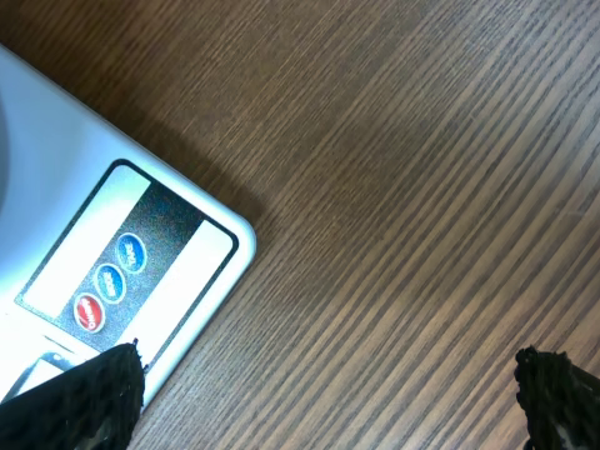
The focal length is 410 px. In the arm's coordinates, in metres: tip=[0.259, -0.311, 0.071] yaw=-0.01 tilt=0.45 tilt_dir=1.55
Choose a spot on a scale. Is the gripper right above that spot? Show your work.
Scale: pixel (78, 270)
Spot straight below the gripper: (337, 302)
Gap right in the image ≈ -0.098 m
Gap up in the image ≈ 0.015 m
Image right, in the arm's axes = (cos(yaw), sin(yaw)) = (cos(-0.01), sin(-0.01)) = (1.000, -0.010)
Image up, in the arm's axes = (-sin(yaw), cos(yaw)) = (0.010, 1.000)
Move = gap right × image right + gap up × image up = -0.098 × (1.000, -0.010) + 0.015 × (0.010, 1.000) = (-0.098, 0.016) m
Target = tip + move = (0.259, -0.311) + (-0.098, 0.016) = (0.161, -0.295) m
Length of the move = √((-0.098)² + 0.016²) = 0.099 m
Lined up (within 0.02 m)? 0.099 ≥ 0.02, so no
